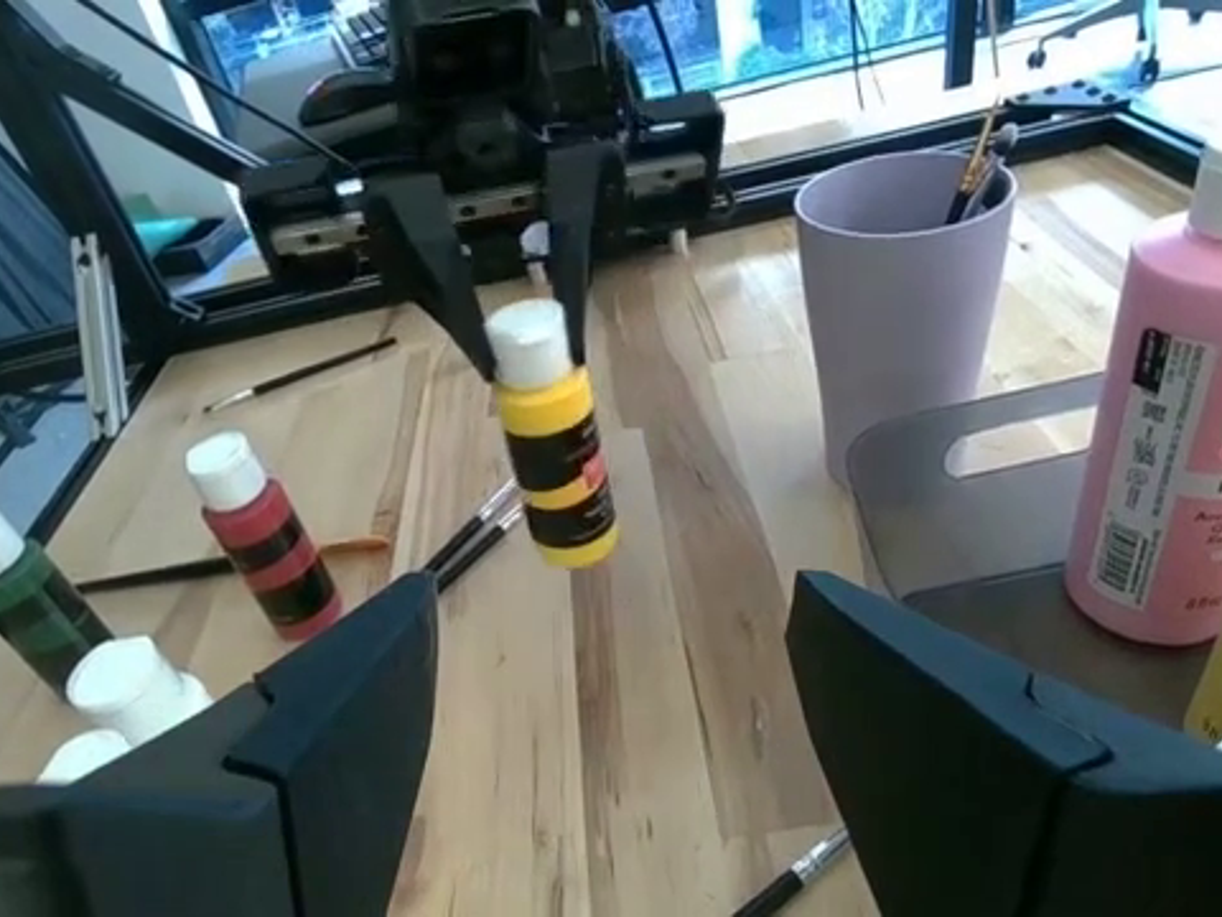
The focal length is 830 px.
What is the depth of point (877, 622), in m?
0.085
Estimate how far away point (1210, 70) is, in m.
2.573
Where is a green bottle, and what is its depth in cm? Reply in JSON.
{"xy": [19, 589], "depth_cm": 33.7}
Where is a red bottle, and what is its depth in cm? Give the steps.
Position in the image: (253, 520)
Endpoints: (227, 554), (296, 517)
Size in pixels = √((296 - 227)² + (554 - 517)²) = 78 px
Actual size ≈ 3.2 cm
Distance from the camera = focal length × actual size / size in pixels = 830 × 3.2 / 78 = 34.1 cm
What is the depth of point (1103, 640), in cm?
28.1
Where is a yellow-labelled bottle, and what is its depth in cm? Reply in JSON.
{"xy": [546, 396], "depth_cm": 27.5}
